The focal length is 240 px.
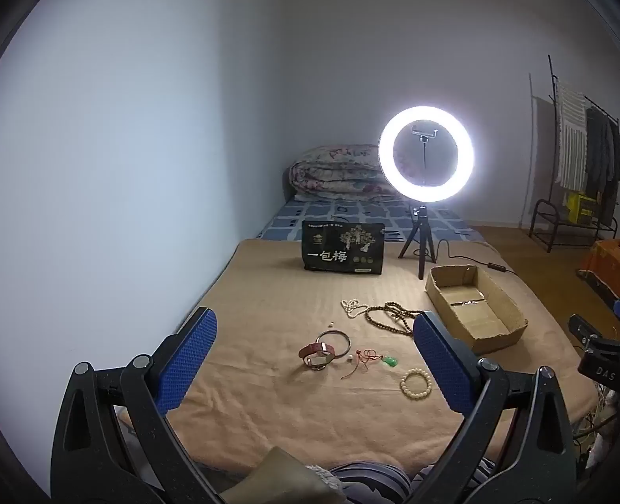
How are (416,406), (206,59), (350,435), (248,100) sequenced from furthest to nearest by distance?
1. (248,100)
2. (206,59)
3. (416,406)
4. (350,435)

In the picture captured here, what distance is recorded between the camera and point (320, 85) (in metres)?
1.46

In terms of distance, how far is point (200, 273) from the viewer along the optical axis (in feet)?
2.06

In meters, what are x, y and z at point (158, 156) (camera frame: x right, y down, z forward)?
(-0.331, -0.205, 0.425)

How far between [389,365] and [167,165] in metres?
0.62

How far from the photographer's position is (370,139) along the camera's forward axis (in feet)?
5.24

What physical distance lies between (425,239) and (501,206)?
1.77 m

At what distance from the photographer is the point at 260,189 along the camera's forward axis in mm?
1043

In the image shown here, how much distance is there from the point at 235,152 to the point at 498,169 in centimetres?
205.4

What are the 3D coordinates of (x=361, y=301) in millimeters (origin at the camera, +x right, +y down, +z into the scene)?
(126, 121, 575)

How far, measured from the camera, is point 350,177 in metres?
1.35

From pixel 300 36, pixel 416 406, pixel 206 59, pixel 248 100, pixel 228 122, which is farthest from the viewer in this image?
pixel 300 36

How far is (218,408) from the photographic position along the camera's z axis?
0.33 m

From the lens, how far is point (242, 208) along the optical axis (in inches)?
34.62

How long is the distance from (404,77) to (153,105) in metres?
1.72

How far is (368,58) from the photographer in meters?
1.32

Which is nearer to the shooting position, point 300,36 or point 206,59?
point 206,59

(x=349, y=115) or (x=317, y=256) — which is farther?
(x=349, y=115)

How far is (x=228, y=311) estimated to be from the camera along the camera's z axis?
55.7 centimetres

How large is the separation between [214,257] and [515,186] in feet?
7.85

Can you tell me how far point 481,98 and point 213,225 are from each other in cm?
211.8

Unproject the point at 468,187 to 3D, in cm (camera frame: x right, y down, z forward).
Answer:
(132.8, -52.7, 166.8)

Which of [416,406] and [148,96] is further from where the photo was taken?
[148,96]
